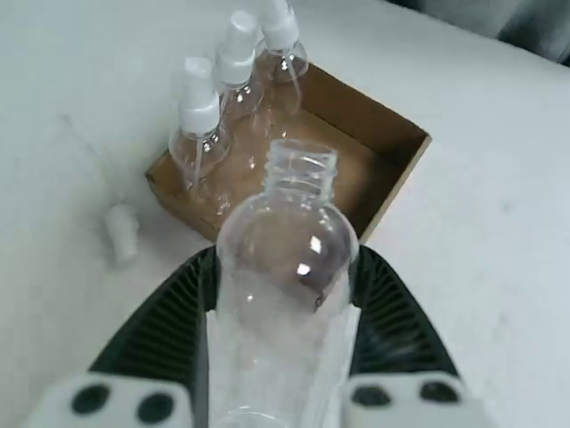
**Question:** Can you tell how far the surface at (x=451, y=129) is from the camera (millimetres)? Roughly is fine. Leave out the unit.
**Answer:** 403

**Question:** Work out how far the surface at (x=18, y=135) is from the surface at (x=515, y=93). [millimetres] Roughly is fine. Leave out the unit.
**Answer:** 493

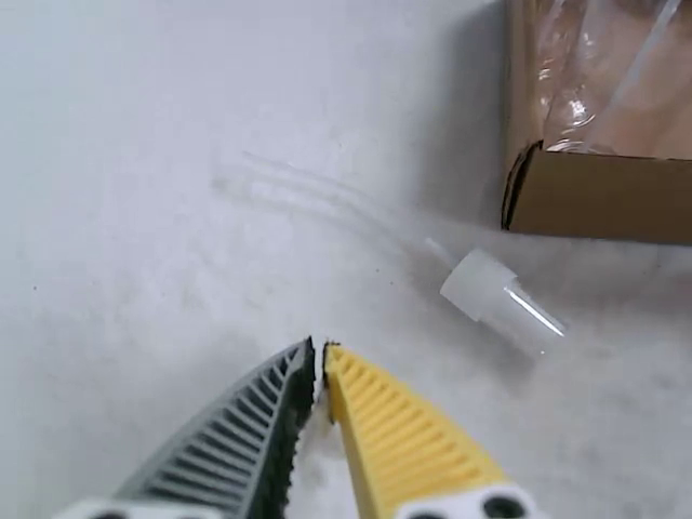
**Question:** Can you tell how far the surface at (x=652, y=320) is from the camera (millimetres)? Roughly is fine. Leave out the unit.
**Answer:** 172

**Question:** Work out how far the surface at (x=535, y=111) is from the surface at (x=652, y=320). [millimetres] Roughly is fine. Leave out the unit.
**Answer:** 85

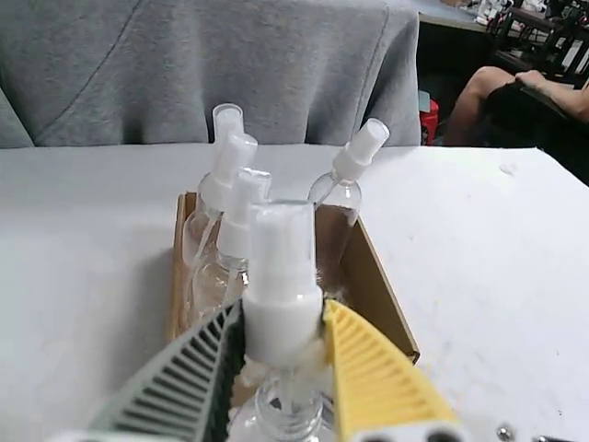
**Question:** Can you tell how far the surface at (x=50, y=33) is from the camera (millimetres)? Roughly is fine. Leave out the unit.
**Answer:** 366

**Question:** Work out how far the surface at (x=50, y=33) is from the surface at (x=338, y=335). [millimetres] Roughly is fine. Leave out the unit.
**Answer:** 396

